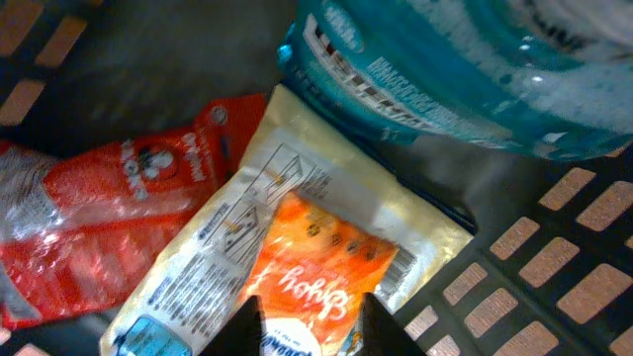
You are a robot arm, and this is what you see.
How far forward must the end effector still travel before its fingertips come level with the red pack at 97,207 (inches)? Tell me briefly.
Looks like 2 in.
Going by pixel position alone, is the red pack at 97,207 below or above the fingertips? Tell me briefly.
In the picture, the red pack at 97,207 is above the fingertips.
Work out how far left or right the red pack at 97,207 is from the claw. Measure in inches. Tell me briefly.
4 in to the left.
